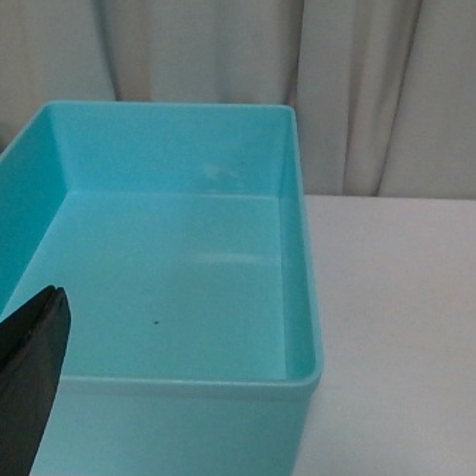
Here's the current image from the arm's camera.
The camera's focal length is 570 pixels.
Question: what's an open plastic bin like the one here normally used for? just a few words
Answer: holding or storing things

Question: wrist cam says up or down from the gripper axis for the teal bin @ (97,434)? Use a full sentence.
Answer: Seen from the hand camera, aiming at the teal bin @ (97,434) calls for a shift down.

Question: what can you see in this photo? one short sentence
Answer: a teal plastic bin on a white surface, a pale curtain behind it, and a dark gripper finger at the left edge.

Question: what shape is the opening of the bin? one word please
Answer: rectangular

